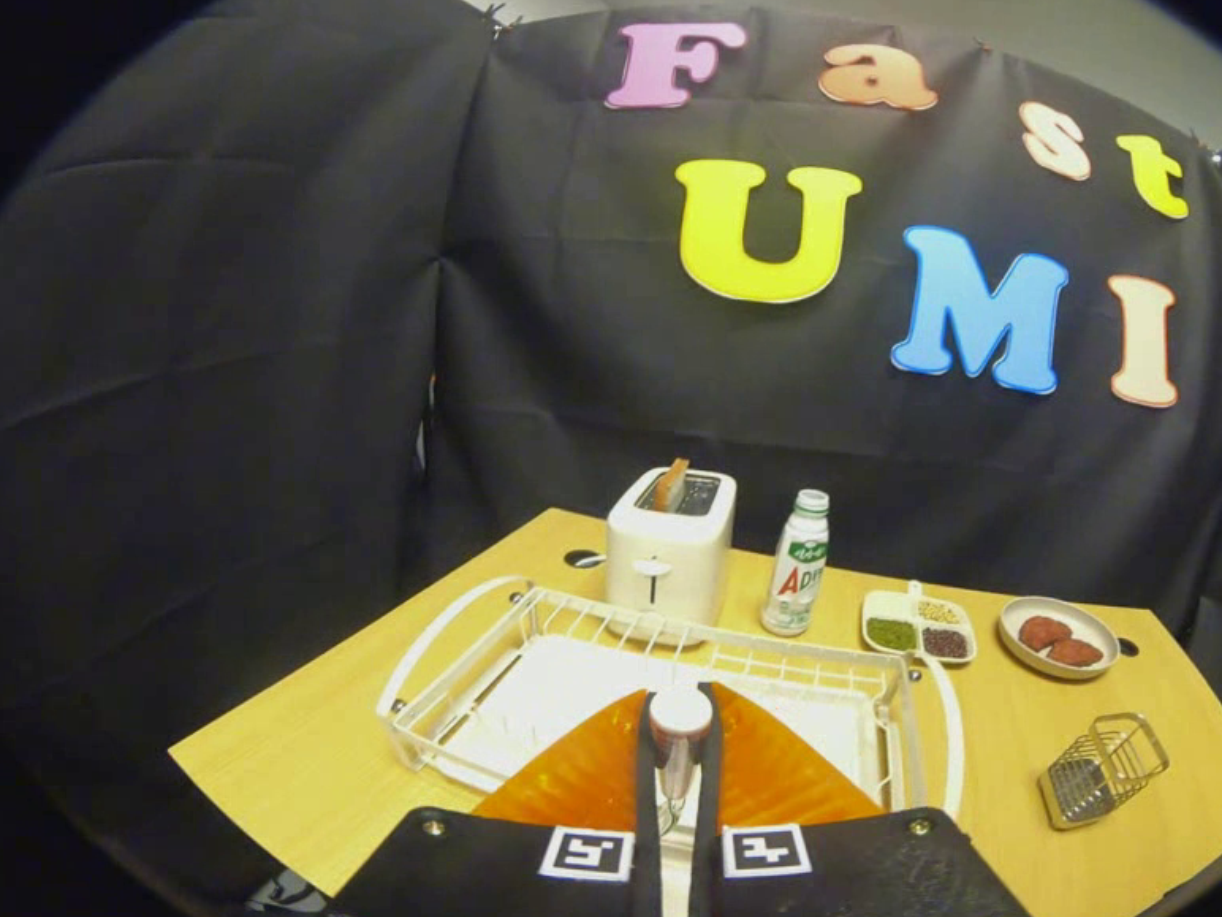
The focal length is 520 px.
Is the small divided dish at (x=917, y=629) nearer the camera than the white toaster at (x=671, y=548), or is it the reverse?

white toaster

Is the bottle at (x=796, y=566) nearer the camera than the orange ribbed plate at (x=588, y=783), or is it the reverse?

orange ribbed plate

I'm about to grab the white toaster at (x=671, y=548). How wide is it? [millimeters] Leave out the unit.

121

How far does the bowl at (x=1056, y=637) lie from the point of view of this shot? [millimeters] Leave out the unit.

531

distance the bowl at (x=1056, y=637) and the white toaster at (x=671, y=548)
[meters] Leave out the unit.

0.525

